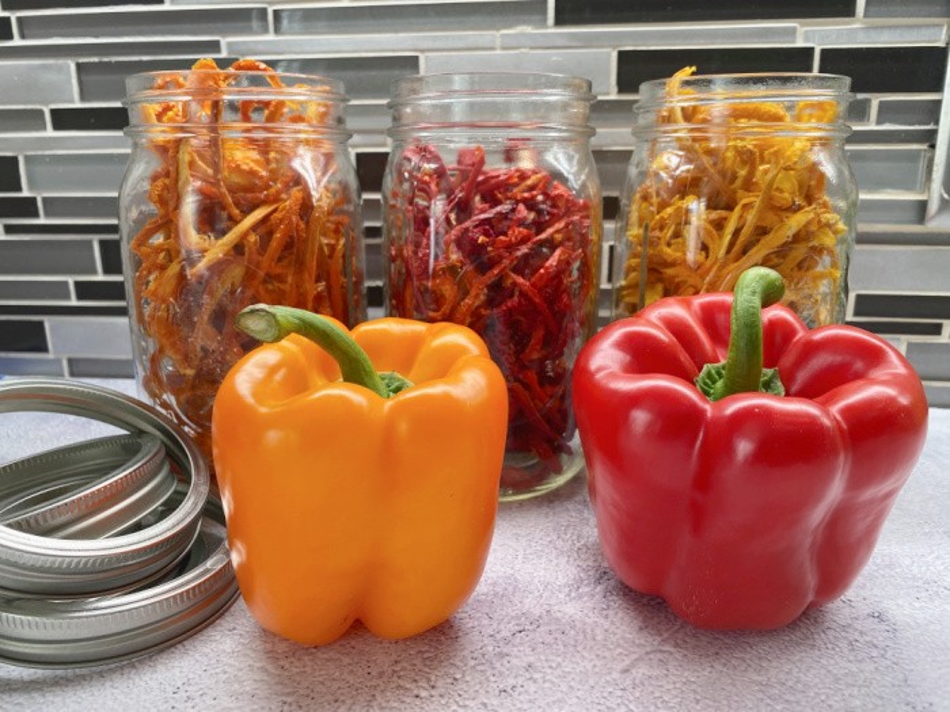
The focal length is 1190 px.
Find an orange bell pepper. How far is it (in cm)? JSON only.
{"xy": [358, 471], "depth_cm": 36.1}
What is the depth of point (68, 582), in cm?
36.9
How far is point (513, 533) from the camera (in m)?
0.44
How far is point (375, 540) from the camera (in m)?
0.37
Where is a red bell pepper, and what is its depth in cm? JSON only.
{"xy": [743, 452], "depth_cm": 36.2}
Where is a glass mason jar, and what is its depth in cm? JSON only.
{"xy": [501, 240], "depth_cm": 43.4}
